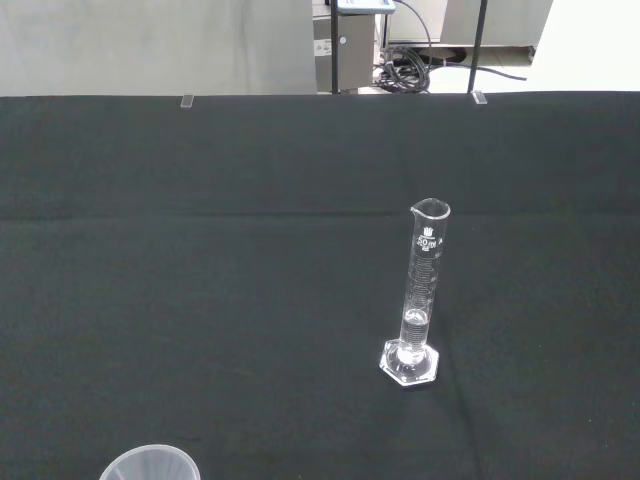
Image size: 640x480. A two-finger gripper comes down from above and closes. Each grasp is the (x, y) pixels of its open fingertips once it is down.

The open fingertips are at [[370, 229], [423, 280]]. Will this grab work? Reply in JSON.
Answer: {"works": false, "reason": "misses"}

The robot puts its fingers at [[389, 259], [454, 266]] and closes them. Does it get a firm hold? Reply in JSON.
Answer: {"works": false, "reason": "misses"}

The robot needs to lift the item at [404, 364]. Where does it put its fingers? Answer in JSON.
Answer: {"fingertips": [[396, 229], [457, 239]]}

